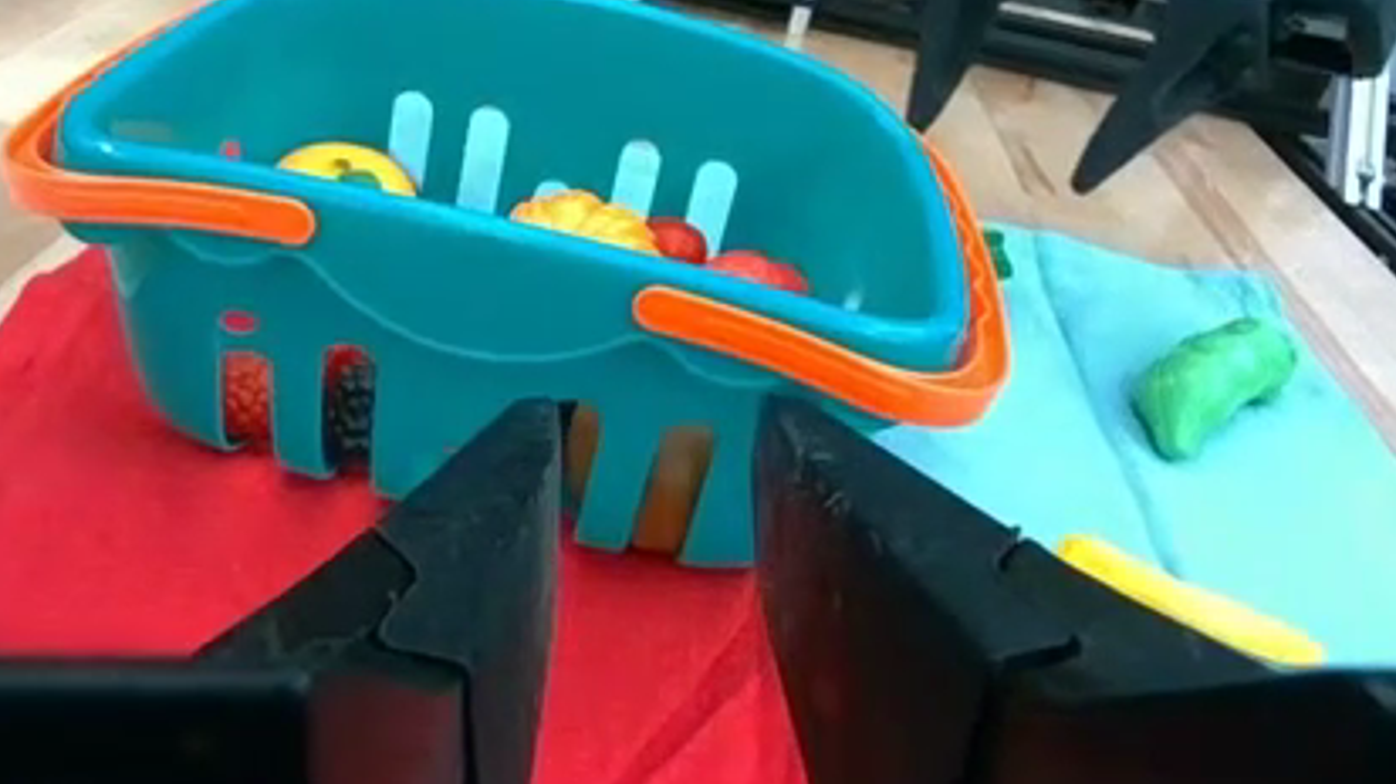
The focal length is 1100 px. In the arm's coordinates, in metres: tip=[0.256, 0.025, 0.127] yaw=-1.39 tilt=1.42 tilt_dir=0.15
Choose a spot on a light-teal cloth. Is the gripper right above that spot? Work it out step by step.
Light-teal cloth: at (1289, 522)
Spot straight below the gripper: below the picture
Error right in the picture ~ 0.253 m
Error up in the picture ~ 0.182 m
Picture right, in the arm's axes = (cos(yaw), sin(yaw)) = (cos(-1.39), sin(-1.39)) = (0.180, -0.984)
Picture up, in the arm's axes = (-sin(yaw), cos(yaw)) = (0.984, 0.180)
Move = error right * picture right + error up * picture up = 0.253 * (0.180, -0.984) + 0.182 * (0.984, 0.180) = (0.225, -0.216) m
New position = tip + move = (0.256, 0.025) + (0.225, -0.216) = (0.481, -0.191) m
Length of the move = sqrt(0.225**2 + (-0.216)**2) = 0.312 m
Lined up (within 0.02 m)? 0.312 >= 0.02, so no
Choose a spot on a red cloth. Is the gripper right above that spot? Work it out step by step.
Red cloth: at (28, 525)
Spot straight below the gripper: below the picture
Error right in the picture ~ -0.118 m
Error up in the picture ~ 0.113 m
Picture right, in the arm's axes = (cos(yaw), sin(yaw)) = (cos(-1.39), sin(-1.39)) = (0.180, -0.984)
Picture up, in the arm's axes = (-sin(yaw), cos(yaw)) = (0.984, 0.180)
Move = error right * picture right + error up * picture up = -0.118 * (0.180, -0.984) + 0.113 * (0.984, 0.180) = (0.090, 0.136) m
New position = tip + move = (0.256, 0.025) + (0.090, 0.136) = (0.346, 0.161) m
Length of the move = sqrt(0.090**2 + 0.136**2) = 0.163 m
Lined up (within 0.02 m)? 0.163 >= 0.02, so no
